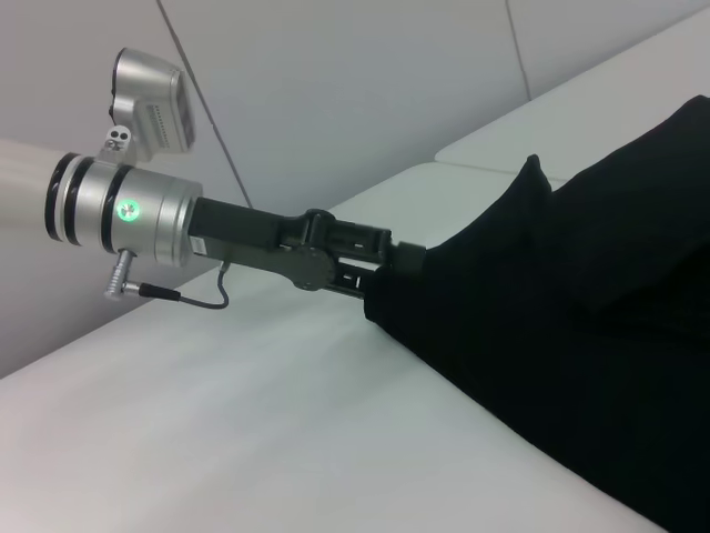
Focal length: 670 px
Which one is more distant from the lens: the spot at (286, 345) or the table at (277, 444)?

spot at (286, 345)

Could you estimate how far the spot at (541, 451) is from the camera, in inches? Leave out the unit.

12.9

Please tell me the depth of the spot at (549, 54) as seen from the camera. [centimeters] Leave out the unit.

88.3

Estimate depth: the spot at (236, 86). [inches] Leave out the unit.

29.3

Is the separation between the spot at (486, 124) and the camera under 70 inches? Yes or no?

yes

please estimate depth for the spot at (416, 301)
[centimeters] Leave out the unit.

49.1

